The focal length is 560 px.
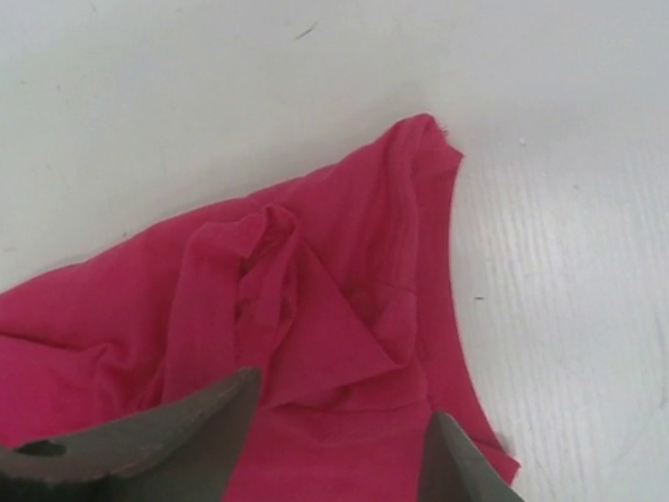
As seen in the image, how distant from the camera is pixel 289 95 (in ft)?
0.885

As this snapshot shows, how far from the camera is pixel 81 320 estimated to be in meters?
0.267

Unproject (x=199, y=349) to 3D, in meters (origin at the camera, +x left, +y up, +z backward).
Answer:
(0.061, -0.044, -0.247)

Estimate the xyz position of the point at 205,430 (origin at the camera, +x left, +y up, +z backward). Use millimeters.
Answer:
(24, -33, -100)

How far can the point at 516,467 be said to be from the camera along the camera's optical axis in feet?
0.876

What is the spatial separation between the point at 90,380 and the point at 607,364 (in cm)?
25.4

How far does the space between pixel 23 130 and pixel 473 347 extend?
26.0 centimetres

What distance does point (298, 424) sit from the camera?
10.16 inches

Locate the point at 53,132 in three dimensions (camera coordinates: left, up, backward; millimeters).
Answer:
(148, 62, -288)

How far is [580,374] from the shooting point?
10.75 inches

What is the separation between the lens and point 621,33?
24.8 cm

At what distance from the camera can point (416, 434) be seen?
0.848 ft

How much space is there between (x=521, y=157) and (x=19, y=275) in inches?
10.60

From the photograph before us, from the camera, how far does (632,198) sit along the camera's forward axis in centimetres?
25.8

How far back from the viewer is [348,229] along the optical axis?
242 millimetres

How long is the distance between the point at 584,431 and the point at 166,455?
252 mm

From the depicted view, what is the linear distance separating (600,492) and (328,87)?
0.244m

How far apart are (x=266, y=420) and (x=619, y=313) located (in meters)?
0.177
